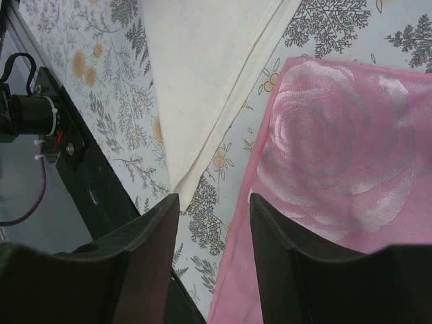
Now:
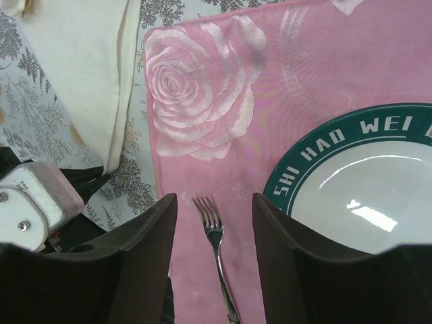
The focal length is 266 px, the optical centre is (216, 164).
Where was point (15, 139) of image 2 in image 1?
[98, 106]
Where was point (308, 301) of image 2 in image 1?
on the gripper
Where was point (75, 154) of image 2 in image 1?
[152, 149]
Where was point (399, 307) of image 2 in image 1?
on the gripper
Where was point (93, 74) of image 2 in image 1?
[202, 75]
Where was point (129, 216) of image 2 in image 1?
[185, 239]
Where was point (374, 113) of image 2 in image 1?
out of view
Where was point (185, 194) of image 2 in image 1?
hidden
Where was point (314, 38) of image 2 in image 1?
out of view
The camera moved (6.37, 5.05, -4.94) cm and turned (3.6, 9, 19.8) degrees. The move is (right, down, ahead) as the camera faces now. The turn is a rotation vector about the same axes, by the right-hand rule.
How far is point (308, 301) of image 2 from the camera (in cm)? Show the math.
In image 1: it moves with the camera, so can't triangulate
Estimated depth ~ 6.1 cm
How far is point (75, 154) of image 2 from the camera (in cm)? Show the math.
In image 1: (152, 149)
Lens distortion: small
Corrected for the turn = (152, 149) rotated by (-3.6, -9, -19.8) degrees = (108, 196)
Shift in y = 196 - 154 = 42 px
Pixels from centre = 196 - 164 = 32 px
Depth = (focal length * move down - pixels from centre * move ahead) / shift = (266 * 5.05 - 32 * (-4.94)) / 42 = (1343.3 - (-158.08)) / 42 = 1501.38 / 42 = 35.7 cm
